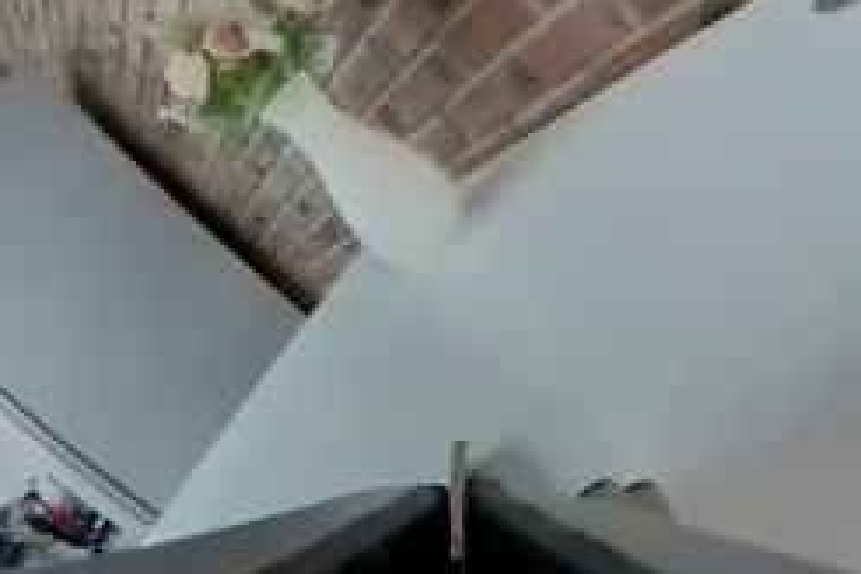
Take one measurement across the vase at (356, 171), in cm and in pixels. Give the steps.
Actual size ≈ 8.1 cm
Edge pixels: (331, 197), (390, 137)
Size in the image = √((390 − 331)² + (197 − 137)²) = 84 px
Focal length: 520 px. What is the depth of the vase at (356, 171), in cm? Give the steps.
Distance from the camera = focal length × actual size / size in the image = 520 × 8.1 / 84 = 50.1 cm
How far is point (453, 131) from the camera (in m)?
0.630
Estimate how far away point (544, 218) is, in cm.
38.0
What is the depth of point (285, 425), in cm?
50.0
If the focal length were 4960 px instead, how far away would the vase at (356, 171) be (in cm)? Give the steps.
Distance from the camera = focal length × actual size / size in the image = 4960 × 8.1 / 84 = 478.3 cm
